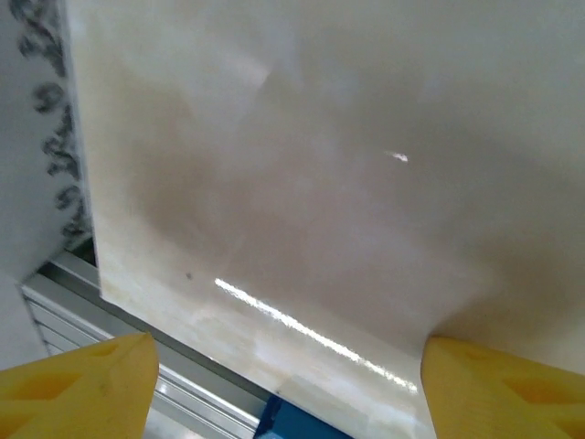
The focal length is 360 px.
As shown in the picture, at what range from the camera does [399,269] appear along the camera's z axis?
80 millimetres

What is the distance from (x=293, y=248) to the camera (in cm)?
8.8

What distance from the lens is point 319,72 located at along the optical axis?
0.196 feet

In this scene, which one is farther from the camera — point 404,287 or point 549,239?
point 404,287

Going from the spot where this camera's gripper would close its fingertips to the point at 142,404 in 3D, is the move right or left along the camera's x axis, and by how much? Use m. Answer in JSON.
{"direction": "left", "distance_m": 0.036}

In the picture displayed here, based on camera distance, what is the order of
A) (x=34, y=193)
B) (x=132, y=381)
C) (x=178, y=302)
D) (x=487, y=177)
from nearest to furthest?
(x=487, y=177), (x=132, y=381), (x=178, y=302), (x=34, y=193)

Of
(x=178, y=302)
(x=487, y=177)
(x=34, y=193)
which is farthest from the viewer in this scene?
(x=34, y=193)

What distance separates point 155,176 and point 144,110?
1.8cm

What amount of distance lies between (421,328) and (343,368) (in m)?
0.036

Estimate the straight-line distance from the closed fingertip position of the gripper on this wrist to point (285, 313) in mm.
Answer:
15

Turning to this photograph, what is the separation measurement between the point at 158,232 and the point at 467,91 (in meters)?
0.086

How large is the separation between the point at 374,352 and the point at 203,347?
72mm

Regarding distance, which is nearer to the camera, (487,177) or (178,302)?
(487,177)

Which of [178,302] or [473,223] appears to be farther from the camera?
[178,302]

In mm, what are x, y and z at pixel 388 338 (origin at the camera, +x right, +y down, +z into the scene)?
(28, 31, 97)

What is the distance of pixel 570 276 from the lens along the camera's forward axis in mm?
65

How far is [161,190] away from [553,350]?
9.9cm

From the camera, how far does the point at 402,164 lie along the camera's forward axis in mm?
64

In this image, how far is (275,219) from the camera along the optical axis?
3.34 inches

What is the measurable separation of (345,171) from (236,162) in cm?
2.4

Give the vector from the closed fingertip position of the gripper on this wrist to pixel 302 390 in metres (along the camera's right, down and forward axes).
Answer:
(0.005, 0.029, 0.041)

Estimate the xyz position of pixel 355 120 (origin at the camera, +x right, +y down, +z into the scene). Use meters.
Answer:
(0.012, -0.018, 0.063)

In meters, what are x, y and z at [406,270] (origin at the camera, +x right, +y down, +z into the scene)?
(0.026, 0.011, 0.079)

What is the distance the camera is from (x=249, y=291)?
10.7 cm

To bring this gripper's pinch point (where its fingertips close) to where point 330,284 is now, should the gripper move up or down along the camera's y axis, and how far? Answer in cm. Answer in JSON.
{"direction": "up", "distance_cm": 1.8}

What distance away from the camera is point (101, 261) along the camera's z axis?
13.0 cm

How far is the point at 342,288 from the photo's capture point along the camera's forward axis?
0.299 ft
